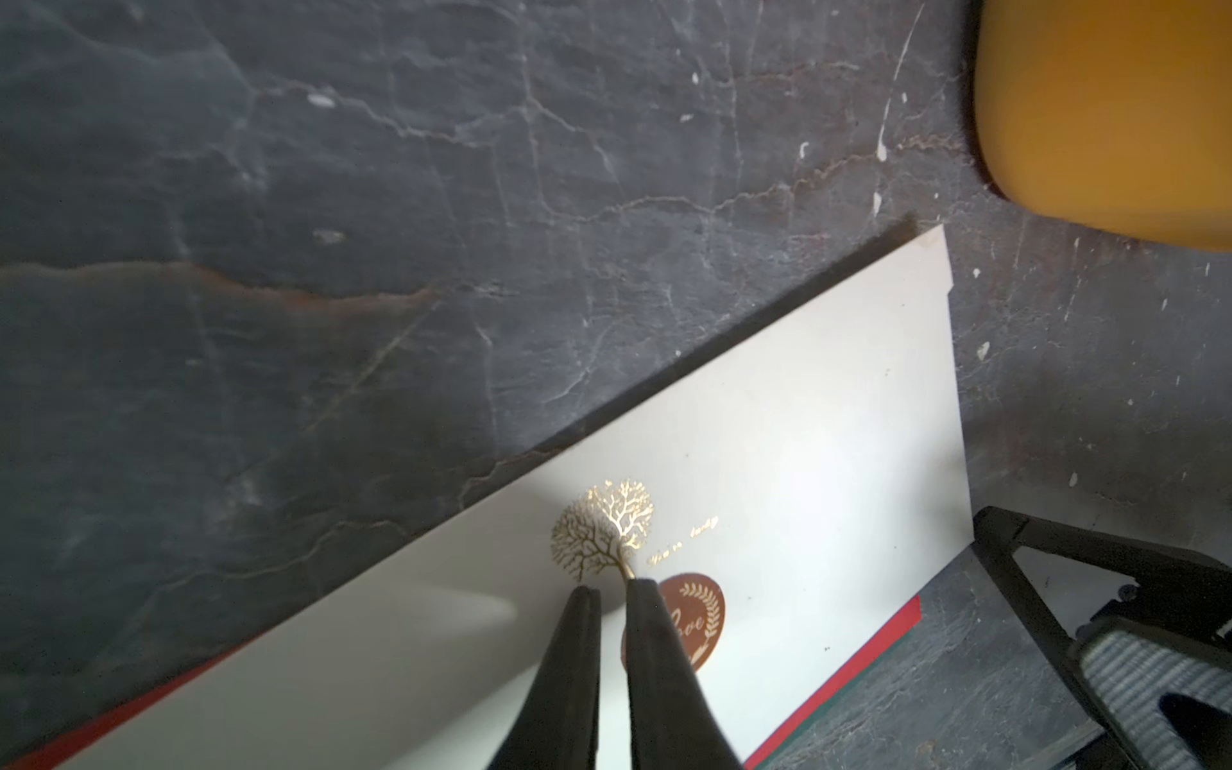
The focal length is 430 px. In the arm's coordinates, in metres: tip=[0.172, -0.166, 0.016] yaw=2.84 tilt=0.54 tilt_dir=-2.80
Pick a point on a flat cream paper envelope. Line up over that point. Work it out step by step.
Flat cream paper envelope: pixel (767, 433)
Spot straight below the gripper: (608, 602)
Offset right in the picture: about 0.045 m
Offset up in the picture: about 0.032 m
Picture right, in the arm's axes = (cos(yaw), sin(yaw)) = (cos(2.84), sin(2.84)) = (-0.955, 0.297)
Picture up, in the arm's axes = (-sin(yaw), cos(yaw)) = (-0.297, -0.955)
Move = offset right * picture right + offset up * picture up = 0.045 * (-0.955, 0.297) + 0.032 * (-0.297, -0.955) = (-0.052, -0.017) m
Target = tip + move = (0.172, -0.166) + (-0.052, -0.017) = (0.120, -0.183) m
Length of the move = sqrt((-0.052)^2 + (-0.017)^2) = 0.055 m
Lined up already (within 0.02 m)? 0.055 >= 0.02, so no
